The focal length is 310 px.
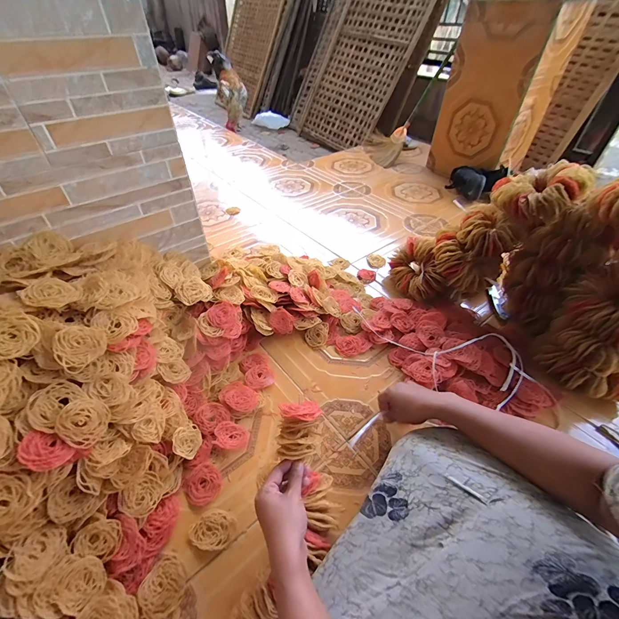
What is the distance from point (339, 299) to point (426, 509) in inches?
20.27

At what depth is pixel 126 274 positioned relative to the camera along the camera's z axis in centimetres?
56.5

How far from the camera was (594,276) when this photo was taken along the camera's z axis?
1.965 feet

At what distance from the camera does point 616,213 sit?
52.9cm

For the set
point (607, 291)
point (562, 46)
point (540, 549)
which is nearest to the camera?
point (540, 549)

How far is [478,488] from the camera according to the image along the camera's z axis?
1.357 ft

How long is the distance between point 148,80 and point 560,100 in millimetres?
1712

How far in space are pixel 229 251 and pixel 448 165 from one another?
1.17 metres

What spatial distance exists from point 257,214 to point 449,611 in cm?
131.0

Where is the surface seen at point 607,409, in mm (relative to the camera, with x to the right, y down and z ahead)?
(593, 200, 622)

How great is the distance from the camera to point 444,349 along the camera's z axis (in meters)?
0.69

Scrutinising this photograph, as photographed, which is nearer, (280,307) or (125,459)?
(125,459)

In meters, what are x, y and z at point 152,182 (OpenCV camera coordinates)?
(-0.303, -0.244, 0.602)

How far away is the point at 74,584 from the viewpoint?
0.41 metres

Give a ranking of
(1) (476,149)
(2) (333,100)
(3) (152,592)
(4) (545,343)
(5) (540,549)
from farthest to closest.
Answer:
(2) (333,100) → (1) (476,149) → (4) (545,343) → (3) (152,592) → (5) (540,549)

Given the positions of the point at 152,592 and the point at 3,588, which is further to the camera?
the point at 152,592

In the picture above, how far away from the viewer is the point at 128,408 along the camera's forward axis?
472 mm

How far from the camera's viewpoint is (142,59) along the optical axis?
1.638 feet

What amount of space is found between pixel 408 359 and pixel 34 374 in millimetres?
657

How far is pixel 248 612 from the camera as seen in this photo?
1.272ft

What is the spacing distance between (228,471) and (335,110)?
229.8 centimetres

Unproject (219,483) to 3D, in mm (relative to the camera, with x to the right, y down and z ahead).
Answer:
(-155, 299, 539)
